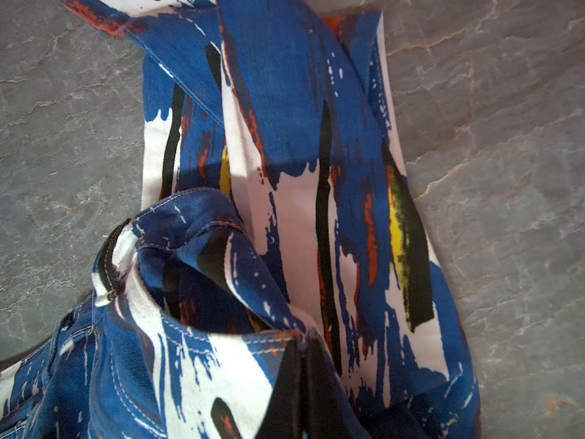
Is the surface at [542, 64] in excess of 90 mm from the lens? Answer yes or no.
Yes.
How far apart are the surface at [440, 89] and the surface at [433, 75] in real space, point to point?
1.1 cm.
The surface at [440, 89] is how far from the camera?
17.7 cm.
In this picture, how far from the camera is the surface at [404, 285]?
17.5 cm.
